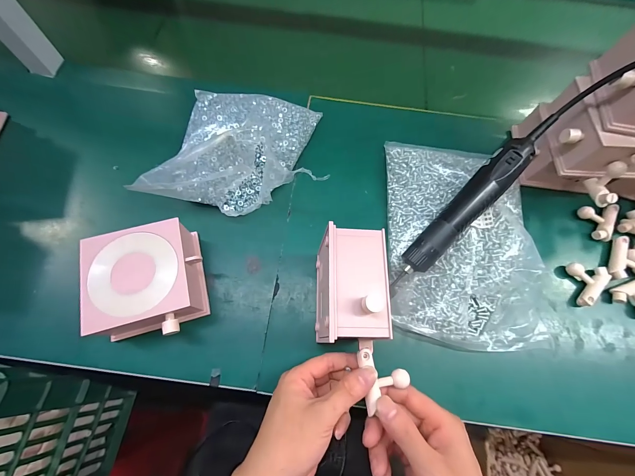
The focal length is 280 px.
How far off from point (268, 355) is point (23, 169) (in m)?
0.42

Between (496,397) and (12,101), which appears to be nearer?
(496,397)

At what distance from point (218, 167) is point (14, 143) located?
300 mm

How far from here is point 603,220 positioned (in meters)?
0.39

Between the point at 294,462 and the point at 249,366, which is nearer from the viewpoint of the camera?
the point at 294,462

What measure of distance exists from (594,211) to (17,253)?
0.76 metres

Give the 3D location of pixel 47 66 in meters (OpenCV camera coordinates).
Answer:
(-0.420, -0.267, 0.438)

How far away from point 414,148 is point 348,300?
0.900 ft

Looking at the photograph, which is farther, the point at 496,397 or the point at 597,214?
the point at 597,214

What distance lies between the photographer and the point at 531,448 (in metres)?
0.83

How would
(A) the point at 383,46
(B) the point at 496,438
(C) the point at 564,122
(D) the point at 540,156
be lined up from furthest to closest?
(B) the point at 496,438 > (A) the point at 383,46 > (D) the point at 540,156 > (C) the point at 564,122

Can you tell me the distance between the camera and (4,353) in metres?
0.31

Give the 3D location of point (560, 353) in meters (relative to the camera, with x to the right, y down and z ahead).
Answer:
(0.293, 0.139, 0.339)

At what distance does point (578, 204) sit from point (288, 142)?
42.0cm

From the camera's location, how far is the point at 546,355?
13.35 inches

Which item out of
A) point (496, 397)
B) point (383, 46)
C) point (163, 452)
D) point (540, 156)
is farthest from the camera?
point (163, 452)

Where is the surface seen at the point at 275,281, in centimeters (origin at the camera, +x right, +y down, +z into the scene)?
(-5.4, 5.5, 35.7)

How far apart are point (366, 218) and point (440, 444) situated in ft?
0.84

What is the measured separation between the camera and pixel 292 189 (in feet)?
1.32

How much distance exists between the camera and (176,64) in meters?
0.85

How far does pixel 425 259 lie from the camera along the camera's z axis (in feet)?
1.06

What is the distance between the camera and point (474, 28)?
0.67 m

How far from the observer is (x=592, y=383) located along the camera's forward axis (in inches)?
13.04
